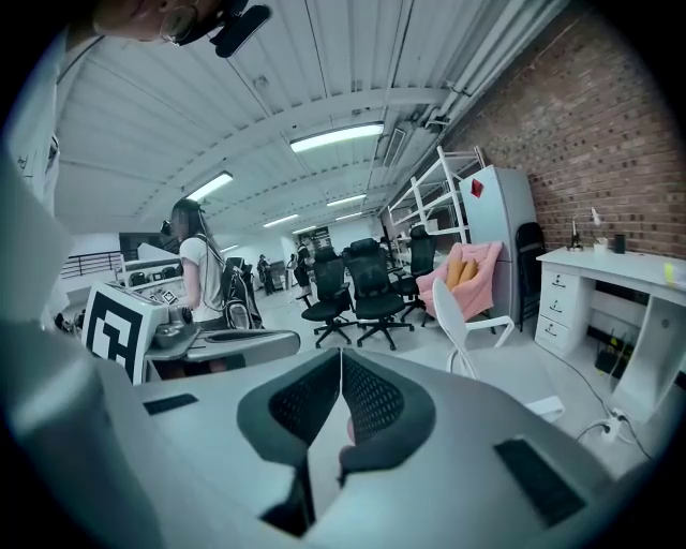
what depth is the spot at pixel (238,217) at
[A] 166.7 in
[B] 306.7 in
A
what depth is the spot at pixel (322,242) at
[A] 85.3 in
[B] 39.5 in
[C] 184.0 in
C
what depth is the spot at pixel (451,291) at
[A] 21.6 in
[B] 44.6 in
B
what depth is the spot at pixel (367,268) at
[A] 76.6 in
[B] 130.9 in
A
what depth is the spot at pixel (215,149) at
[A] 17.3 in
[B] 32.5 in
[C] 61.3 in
C
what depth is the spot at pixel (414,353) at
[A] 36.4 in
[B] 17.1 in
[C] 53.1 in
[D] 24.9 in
C
